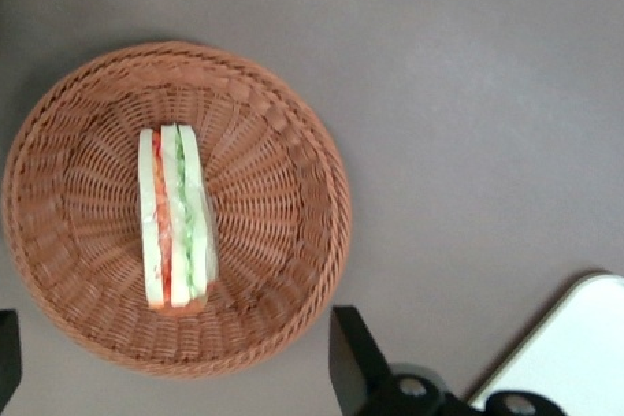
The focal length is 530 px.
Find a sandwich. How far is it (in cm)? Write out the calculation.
Position in the image: (179, 259)
Edge pixels: (170, 124), (183, 314)
Span in pixels = sqrt((183 - 170)^2 + (314 - 124)^2) = 190 px
True span ≈ 15.3 cm
Distance = focal length * true span / span in pixels = 530 * 15.3 / 190 = 42.7 cm
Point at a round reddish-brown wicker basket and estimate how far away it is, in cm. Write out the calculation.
Position in the image: (277, 186)
Edge pixels: (54, 86), (300, 333)
Span in pixels = sqrt((300 - 54)^2 + (333 - 86)^2) = 349 px
True span ≈ 29.3 cm
Distance = focal length * true span / span in pixels = 530 * 29.3 / 349 = 44.5 cm
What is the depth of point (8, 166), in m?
0.44
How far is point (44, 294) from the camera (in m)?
0.46
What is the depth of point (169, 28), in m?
0.47
